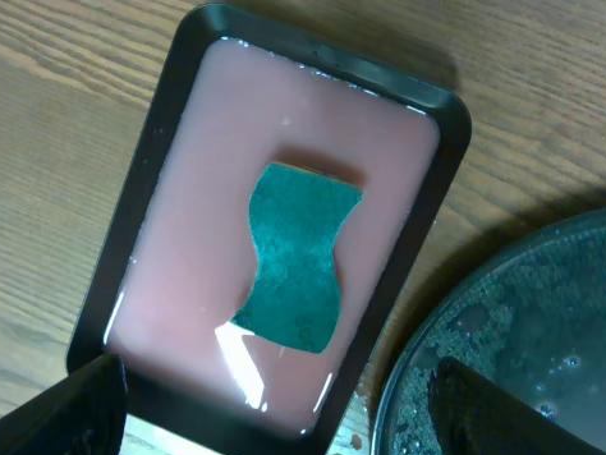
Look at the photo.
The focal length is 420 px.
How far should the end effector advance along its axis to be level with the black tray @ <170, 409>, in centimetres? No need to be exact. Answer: 14
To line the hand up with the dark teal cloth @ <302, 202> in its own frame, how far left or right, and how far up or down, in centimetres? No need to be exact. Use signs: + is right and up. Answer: (2, -3)
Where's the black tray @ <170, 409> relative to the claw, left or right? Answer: left
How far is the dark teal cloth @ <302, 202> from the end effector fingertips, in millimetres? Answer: 178
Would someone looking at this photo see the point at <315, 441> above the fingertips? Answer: no
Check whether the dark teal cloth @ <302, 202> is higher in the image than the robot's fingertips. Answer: yes
